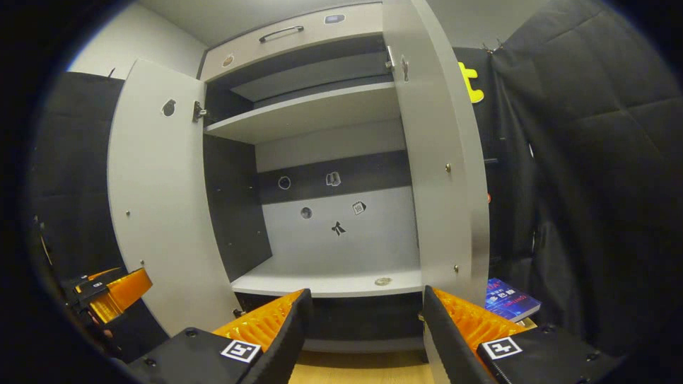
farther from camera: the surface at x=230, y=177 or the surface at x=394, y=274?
The surface at x=230, y=177.
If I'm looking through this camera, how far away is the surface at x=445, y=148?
17.3 cm.
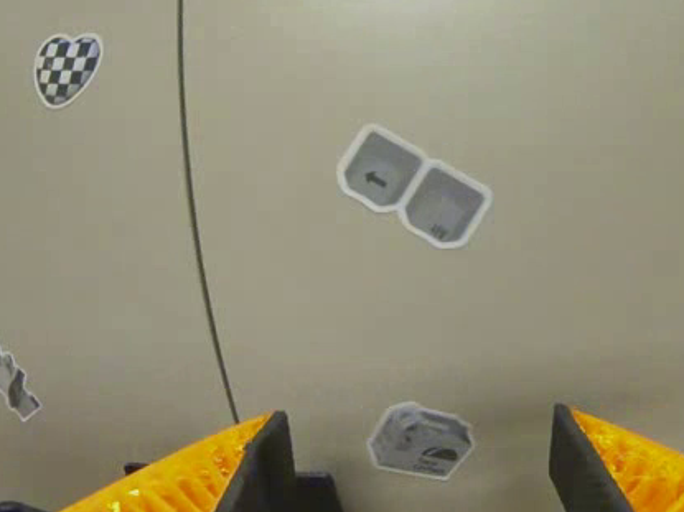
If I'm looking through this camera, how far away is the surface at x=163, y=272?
24.1 cm.
